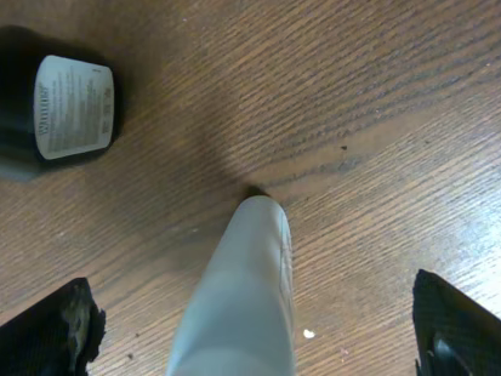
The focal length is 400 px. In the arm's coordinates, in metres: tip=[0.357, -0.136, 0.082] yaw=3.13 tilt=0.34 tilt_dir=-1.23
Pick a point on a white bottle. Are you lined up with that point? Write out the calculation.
White bottle: at (233, 341)
Spot straight below the gripper: (235, 300)
Offset right in the picture: about 0.001 m
Offset up in the picture: about -0.004 m
Picture right, in the arm's axes = (cos(yaw), sin(yaw)) = (cos(3.13), sin(3.13)) = (-1.000, 0.012)
Picture up, in the arm's axes = (-sin(yaw), cos(yaw)) = (-0.012, -1.000)
Move = offset right * picture right + offset up * picture up = 0.001 * (-1.000, 0.012) + (-0.004) * (-0.012, -1.000) = (-0.001, 0.004) m
New position = tip + move = (0.357, -0.136) + (-0.001, 0.004) = (0.356, -0.132) m
Length of the move = sqrt((-0.001)^2 + 0.004^2) = 0.004 m
Lined up (within 0.02 m)? 0.004 < 0.02, so yes
